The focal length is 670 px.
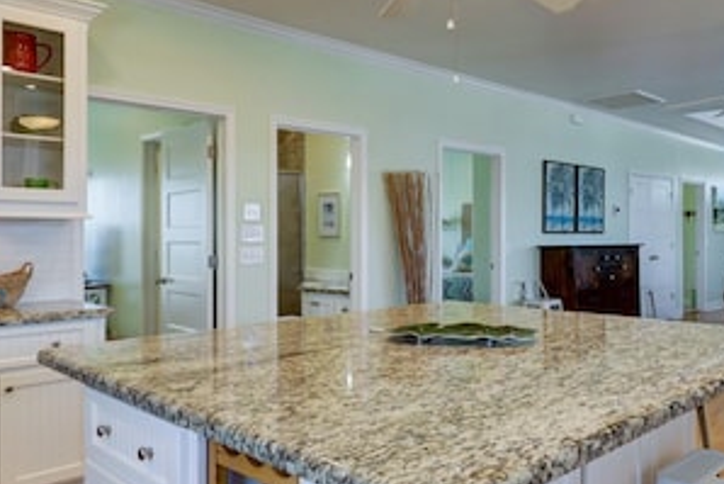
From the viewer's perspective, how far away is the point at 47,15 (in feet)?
11.3

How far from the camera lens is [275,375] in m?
1.62

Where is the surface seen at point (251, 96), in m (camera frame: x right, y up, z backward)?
(-0.64, 0.92, -4.40)

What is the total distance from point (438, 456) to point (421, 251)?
4194mm

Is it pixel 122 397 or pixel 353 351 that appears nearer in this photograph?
pixel 122 397

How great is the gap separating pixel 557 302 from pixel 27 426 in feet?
13.8

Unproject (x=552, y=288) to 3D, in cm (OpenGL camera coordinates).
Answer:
(187, -45, -625)

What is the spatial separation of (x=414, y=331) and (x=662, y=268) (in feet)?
22.7

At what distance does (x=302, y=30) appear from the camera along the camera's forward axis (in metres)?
4.49

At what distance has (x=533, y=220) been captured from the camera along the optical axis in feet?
20.4

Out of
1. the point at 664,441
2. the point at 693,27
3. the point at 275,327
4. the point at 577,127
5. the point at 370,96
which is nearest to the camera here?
the point at 664,441

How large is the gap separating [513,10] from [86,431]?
10.4 ft

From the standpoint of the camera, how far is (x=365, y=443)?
3.47ft

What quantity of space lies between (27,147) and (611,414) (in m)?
3.23

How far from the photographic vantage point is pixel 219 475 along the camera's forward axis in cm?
149

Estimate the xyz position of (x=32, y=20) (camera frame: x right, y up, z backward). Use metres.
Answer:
(-1.44, 1.02, -3.41)

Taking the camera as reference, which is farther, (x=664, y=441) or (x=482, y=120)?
(x=482, y=120)

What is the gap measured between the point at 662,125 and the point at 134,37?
614 cm

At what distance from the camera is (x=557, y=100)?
250 inches

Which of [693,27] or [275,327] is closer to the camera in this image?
[275,327]

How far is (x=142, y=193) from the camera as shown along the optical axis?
5.49 meters

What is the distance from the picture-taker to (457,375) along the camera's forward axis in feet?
5.04

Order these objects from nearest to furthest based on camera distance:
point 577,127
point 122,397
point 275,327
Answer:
point 122,397, point 275,327, point 577,127
